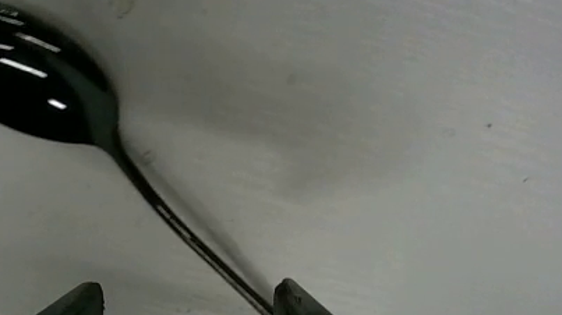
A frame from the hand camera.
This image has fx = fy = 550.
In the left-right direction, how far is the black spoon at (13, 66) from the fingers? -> left 4.2 cm
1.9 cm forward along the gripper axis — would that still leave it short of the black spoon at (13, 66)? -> yes
